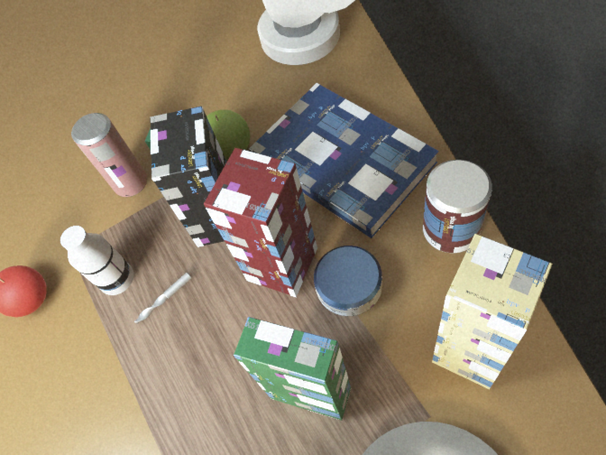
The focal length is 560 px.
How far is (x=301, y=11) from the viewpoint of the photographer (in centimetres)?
84.2

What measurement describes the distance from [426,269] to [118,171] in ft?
1.44

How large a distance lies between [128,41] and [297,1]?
0.35 metres

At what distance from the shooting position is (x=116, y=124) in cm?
91.5

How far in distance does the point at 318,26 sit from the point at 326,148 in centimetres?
24.1

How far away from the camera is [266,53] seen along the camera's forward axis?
93.8cm

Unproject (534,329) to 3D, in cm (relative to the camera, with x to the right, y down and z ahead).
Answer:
(27.5, 12.2, 65.9)

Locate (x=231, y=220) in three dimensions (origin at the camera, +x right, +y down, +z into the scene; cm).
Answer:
(-7.4, -0.7, 58.4)

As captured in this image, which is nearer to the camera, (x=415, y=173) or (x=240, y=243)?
(x=240, y=243)

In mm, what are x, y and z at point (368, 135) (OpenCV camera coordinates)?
(94, -131, 799)

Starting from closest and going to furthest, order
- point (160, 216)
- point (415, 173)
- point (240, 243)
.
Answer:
point (240, 243), point (415, 173), point (160, 216)

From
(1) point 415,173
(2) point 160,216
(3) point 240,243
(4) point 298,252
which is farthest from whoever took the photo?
(2) point 160,216

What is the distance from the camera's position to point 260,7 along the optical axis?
1.00 metres

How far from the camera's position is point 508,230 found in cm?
126.0

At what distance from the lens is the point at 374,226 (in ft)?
2.42

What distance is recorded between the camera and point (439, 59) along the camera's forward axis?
1.29m

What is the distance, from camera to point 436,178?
652 mm

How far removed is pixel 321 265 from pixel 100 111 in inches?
19.26

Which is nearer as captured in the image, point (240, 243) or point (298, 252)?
point (240, 243)

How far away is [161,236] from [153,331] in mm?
139

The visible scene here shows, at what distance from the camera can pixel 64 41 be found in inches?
40.64

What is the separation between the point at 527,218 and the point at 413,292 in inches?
21.74
